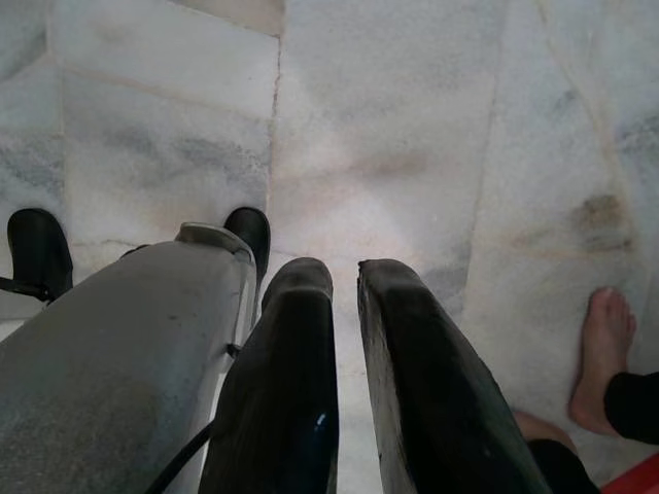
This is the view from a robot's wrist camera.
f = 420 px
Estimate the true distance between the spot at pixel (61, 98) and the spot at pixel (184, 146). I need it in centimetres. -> 17.6 cm
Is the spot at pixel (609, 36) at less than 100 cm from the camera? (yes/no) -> yes
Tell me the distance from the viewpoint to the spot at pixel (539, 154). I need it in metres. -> 0.653 m
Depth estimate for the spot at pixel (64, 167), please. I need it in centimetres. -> 58.6 cm
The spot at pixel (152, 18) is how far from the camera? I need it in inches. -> 22.3 in
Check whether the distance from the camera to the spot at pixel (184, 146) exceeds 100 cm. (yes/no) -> no
